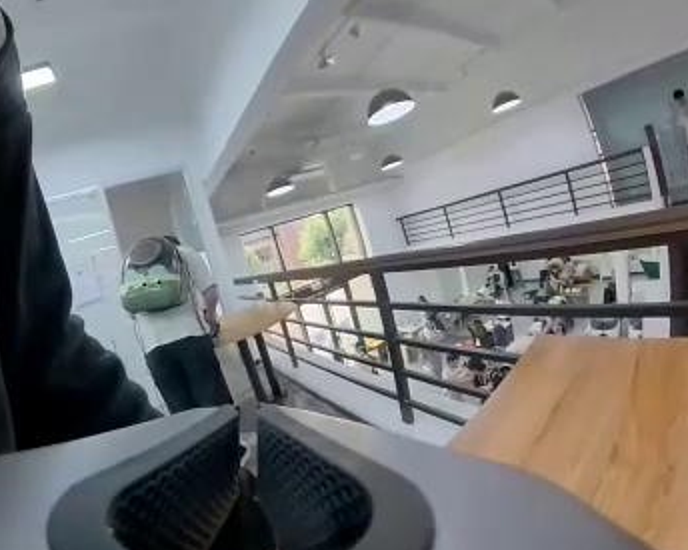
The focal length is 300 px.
Comparing the spot at (x=467, y=199) with the spot at (x=43, y=133), the object at greater depth is the spot at (x=467, y=199).
When the spot at (x=115, y=269) and the spot at (x=493, y=143) are compared by camera distance, the farther is the spot at (x=493, y=143).
From the camera's viewpoint, the farther of the spot at (x=233, y=27) and the spot at (x=163, y=137) is the spot at (x=163, y=137).
From the lens, the spot at (x=499, y=127) is about 5.77m away.
Straight-line distance, the spot at (x=467, y=199) to the spot at (x=493, y=143): 1.29m.
distance from the spot at (x=163, y=137) to the spot at (x=233, y=27) is roughly 1.61m
A string stretched from the spot at (x=499, y=127) to the spot at (x=115, y=269) would measure 6.96m.
